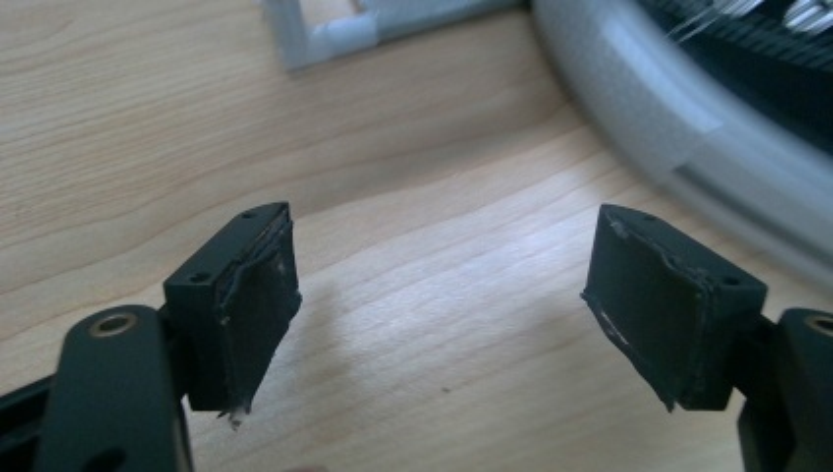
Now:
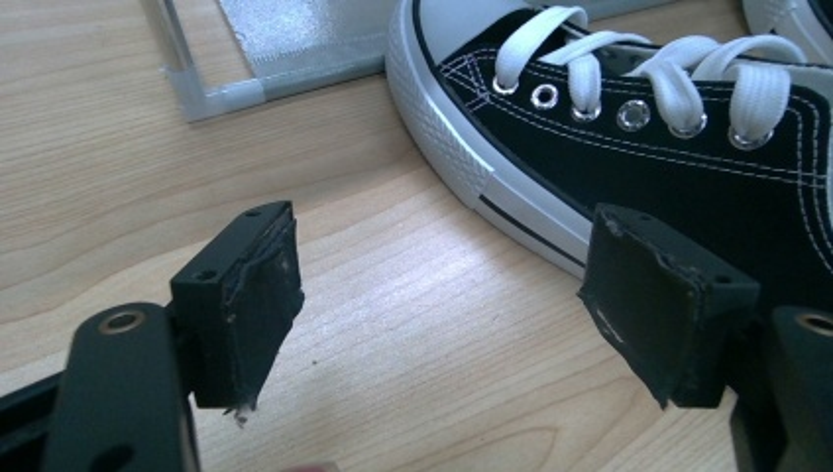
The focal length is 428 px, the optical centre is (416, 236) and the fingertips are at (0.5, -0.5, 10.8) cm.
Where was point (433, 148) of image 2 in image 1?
[603, 102]
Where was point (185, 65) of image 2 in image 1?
[286, 4]
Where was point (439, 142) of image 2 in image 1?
[615, 93]
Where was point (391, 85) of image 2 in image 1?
[541, 21]
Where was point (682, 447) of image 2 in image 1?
out of view
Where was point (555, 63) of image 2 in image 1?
out of view
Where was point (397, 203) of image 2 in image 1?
[551, 175]
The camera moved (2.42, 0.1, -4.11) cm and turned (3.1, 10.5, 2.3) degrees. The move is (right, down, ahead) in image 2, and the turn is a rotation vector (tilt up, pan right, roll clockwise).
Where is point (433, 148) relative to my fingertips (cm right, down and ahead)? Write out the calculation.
Same point in image 1: (603, 102)
Lens distortion: small
With the camera's turn undone = (603, 102) rotated by (-3.1, -10.5, -2.3) degrees = (509, 129)
Disparity in x = 509 - 433 = 76 px
Pixels from centre = 509 - 416 = 93 px
Depth = (focal length * move right - pixels from centre * move ahead) / disparity = (428 * 2.42 - 93 * (-4.11)) / 76 = (1035.76 - (-382.23)) / 76 = 1417.99 / 76 = 18.7 cm
Right of the camera = (x - centre x) * depth / focal length = (433 - 416) * 18.7 / 428 = 0.7 cm
Down from the camera = (y - centre y) * depth / focal length = (148 - 236) * 18.7 / 428 = -3.8 cm
From the fingertips = (right, down, depth) - fingertips = (0.7, -3.8, 18.7) - (0.5, -0.5, 10.8) = (0.2, -3.3, 7.9) cm
Between the fingers? no
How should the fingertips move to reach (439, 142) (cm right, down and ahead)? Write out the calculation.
Same point in image 1: (615, 93)
Lens distortion: small
With the camera's turn undone = (615, 93) rotated by (-3.1, -10.5, -2.3) degrees = (519, 121)
Disparity in x = 519 - 439 = 80 px
Pixels from centre = 519 - 416 = 103 px
Depth = (focal length * move right - pixels from centre * move ahead) / disparity = (428 * 2.42 - 103 * (-4.11)) / 80 = (1035.76 - (-423.33)) / 80 = 1459.09 / 80 = 18.2 cm
Right of the camera = (x - centre x) * depth / focal length = (439 - 416) * 18.2 / 428 = 1.0 cm
Down from the camera = (y - centre y) * depth / focal length = (142 - 236) * 18.2 / 428 = -4.0 cm
From the fingertips = (right, down, depth) - fingertips = (1.0, -4.0, 18.2) - (0.5, -0.5, 10.8) = (0.5, -3.5, 7.4) cm
Between the fingers? no
